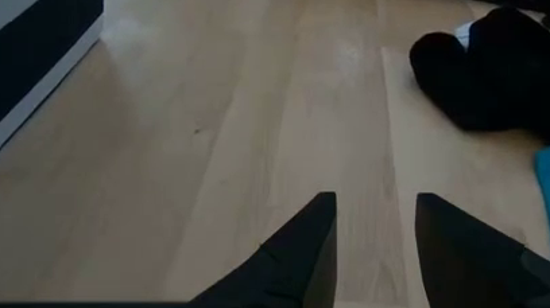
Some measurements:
Question: distance from camera to the surface at (205, 34)? Tell me briefly.
Answer: The distance from the camera to the surface at (205, 34) is 42.6 cm.

Question: Check: the surface at (162, 149) nearer than 22 cm to camera? Return a boolean.
Answer: false

Question: Looking at this photo, what's the depth of the surface at (316, 61)? Tell me briefly.
Answer: From the lens, the surface at (316, 61) is about 40.5 cm away.

Question: Checking: how far is the surface at (352, 194) from my camera right now? Tell me briefly.
Answer: The z-distance from the camera to the surface at (352, 194) is 28.5 cm.

